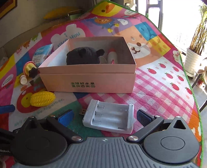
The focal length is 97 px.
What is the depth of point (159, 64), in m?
0.31
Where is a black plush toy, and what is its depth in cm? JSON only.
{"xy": [84, 56], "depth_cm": 20.1}
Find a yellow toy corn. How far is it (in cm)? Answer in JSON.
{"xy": [41, 98], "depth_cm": 16.5}
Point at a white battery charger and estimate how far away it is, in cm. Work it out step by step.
Position in the image: (108, 119)
Opposite edges: (84, 113), (133, 119)
Size in the image = √((133 − 84)² + (119 − 113)²) = 49 px
Physical size ≈ 7.5 cm
Distance = focal length × physical size ÷ size in the image = 97 × 7.5 ÷ 49 = 14.8 cm
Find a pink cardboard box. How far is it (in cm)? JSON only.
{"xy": [88, 80], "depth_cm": 17.7}
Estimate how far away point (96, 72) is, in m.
0.17
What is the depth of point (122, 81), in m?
0.18
